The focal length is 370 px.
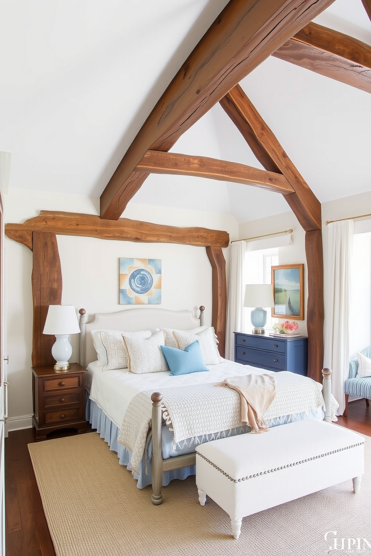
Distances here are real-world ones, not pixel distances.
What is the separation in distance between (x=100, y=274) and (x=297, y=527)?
322 centimetres

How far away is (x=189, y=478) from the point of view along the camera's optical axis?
2.89 meters

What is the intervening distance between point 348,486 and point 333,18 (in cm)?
329

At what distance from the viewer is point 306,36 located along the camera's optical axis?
2373 millimetres

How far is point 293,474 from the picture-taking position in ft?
7.55

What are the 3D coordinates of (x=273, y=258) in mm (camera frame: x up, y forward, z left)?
(296, 5723, -1361)

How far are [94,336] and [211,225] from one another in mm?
2360

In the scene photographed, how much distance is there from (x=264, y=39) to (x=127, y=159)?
1913mm

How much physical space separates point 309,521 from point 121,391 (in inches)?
65.6

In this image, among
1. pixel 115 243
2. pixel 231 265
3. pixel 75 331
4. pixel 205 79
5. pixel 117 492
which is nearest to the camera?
pixel 205 79

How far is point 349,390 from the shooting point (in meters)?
4.03

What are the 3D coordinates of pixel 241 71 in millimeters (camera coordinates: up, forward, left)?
(1140, 2049, -308)

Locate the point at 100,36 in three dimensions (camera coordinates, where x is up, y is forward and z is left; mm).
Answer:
(1440, 2219, 505)

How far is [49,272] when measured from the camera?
4.09 m

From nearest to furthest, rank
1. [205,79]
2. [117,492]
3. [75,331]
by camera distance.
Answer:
[205,79]
[117,492]
[75,331]

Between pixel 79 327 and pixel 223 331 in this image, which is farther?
pixel 223 331

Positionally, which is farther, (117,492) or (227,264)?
(227,264)

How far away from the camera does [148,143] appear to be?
3025 mm

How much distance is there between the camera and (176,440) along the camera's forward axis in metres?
2.51

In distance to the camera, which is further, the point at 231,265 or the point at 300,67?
the point at 231,265

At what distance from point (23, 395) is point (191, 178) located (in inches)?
126

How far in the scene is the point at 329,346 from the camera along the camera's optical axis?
4180 mm

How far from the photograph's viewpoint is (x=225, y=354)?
211 inches
